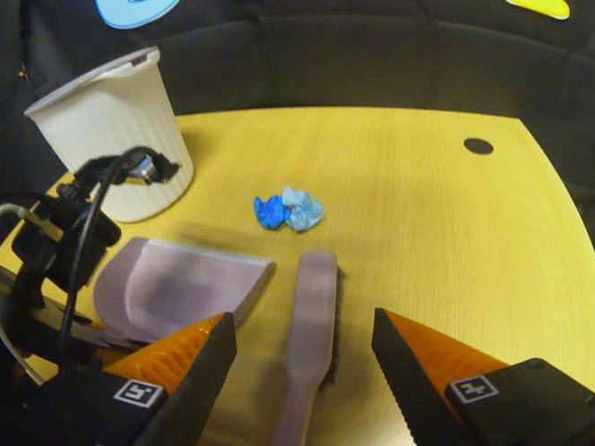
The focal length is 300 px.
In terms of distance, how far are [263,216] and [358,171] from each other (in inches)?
6.04

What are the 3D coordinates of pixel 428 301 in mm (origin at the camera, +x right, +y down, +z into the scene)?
(117, 82, 233)

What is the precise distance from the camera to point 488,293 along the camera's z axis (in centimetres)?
22.2

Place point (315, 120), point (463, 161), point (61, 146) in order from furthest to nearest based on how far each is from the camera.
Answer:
point (315, 120), point (463, 161), point (61, 146)

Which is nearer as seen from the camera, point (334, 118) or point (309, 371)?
point (309, 371)

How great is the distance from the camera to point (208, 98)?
57.2cm

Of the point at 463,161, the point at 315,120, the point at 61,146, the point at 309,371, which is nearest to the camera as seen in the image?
the point at 309,371

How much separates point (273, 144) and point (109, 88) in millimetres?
275

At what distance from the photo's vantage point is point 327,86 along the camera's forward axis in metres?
0.494

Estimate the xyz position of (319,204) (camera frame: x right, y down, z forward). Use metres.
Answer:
(0.024, -0.023, 0.316)

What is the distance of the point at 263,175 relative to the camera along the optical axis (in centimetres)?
39.7

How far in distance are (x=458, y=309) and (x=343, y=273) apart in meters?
0.117

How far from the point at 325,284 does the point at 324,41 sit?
467mm

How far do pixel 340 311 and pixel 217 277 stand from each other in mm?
125

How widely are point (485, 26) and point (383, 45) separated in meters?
0.201

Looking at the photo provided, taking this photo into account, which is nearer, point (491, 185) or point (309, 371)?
point (309, 371)

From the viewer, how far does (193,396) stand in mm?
83

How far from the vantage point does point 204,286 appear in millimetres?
270

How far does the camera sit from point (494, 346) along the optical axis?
0.604 feet

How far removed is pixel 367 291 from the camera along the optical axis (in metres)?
0.253

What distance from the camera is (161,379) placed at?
82mm

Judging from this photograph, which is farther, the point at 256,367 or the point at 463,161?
the point at 463,161

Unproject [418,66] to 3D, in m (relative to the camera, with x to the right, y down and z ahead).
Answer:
(0.219, -0.313, 0.411)
